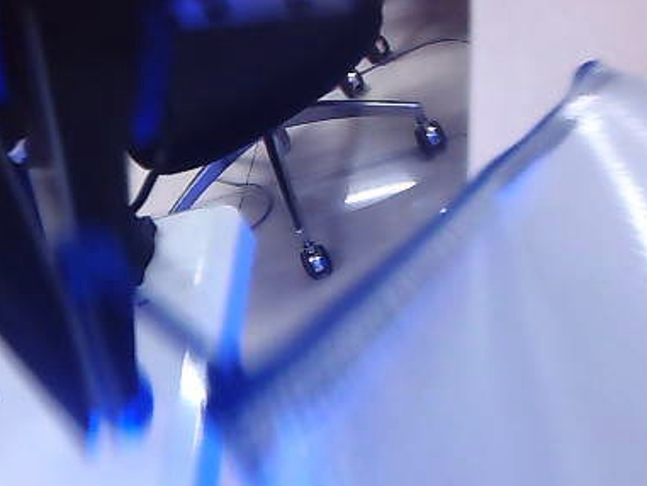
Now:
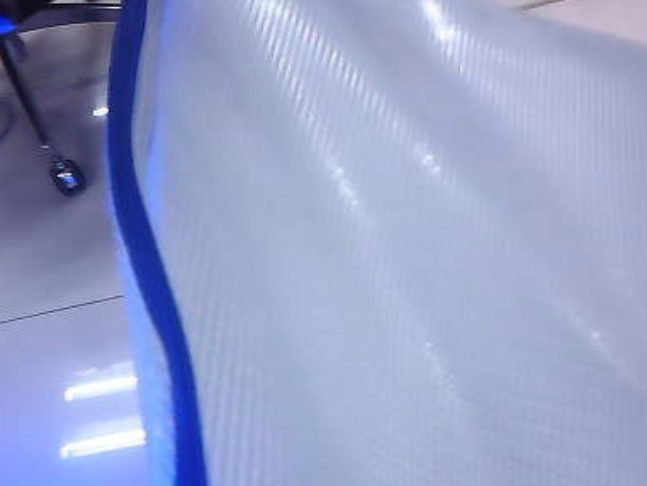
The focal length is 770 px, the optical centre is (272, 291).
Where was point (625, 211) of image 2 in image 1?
out of view
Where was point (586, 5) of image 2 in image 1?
out of view
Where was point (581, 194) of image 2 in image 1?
out of view
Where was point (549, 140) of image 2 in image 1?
out of view
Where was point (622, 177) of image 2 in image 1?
out of view
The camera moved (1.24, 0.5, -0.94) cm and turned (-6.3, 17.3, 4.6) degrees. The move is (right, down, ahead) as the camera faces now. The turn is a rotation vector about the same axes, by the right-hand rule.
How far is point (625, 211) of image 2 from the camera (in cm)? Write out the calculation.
In image 1: out of view, so can't triangulate
Depth by eye ≈ 30.5 cm
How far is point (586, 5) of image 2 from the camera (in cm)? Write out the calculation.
In image 1: out of view, so can't triangulate
Depth by eye ≈ 37.1 cm
